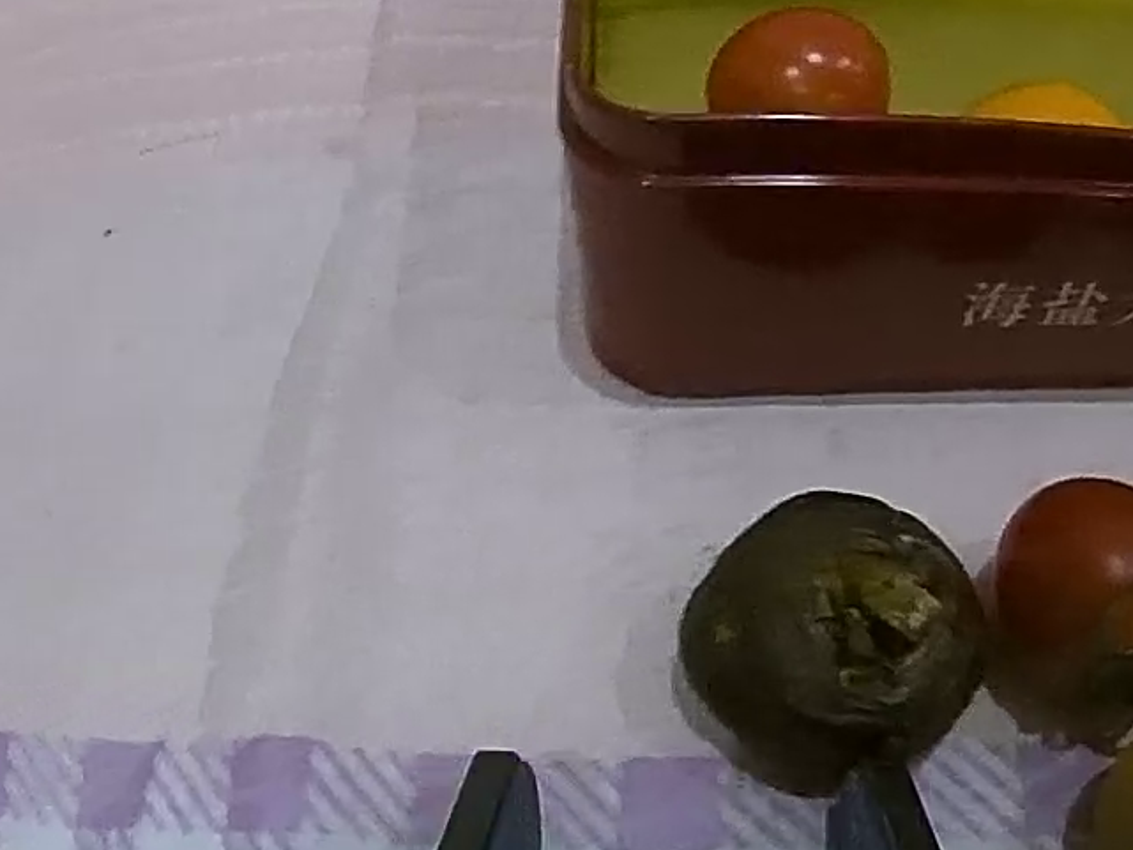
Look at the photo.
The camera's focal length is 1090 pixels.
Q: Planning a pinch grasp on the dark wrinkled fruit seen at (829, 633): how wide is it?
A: About 3.4 centimetres
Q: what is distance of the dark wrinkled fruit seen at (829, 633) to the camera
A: About 11.9 centimetres
